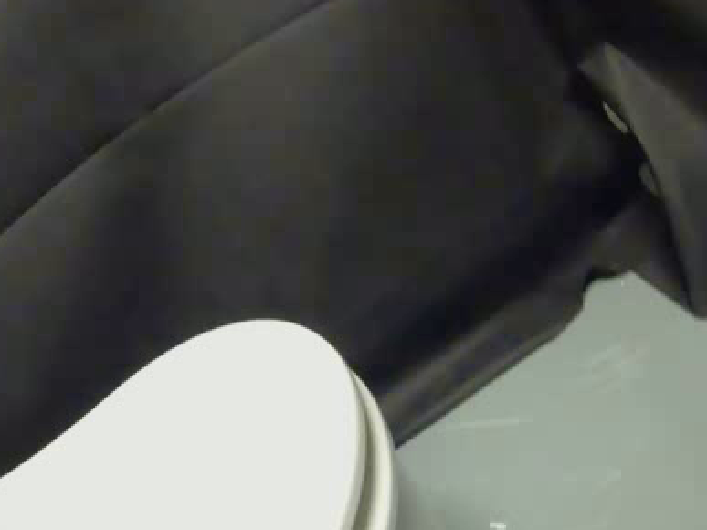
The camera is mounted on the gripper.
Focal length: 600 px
From the camera's viewpoint, the farther of point <10, 81> and point <592, 284> is point <592, 284>.
From the viewpoint of this photo, point <561, 443> is 657 mm away.
As the crow flies, point <380, 375> to point <592, 284> is 382 mm.
Point <380, 375> has a depth from the camera of 827 mm.
Ranking point <512, 167> and point <66, 233> by depth, the farther comes out as point <512, 167>.
From the lens, point <658, 340> is about 741 mm away.
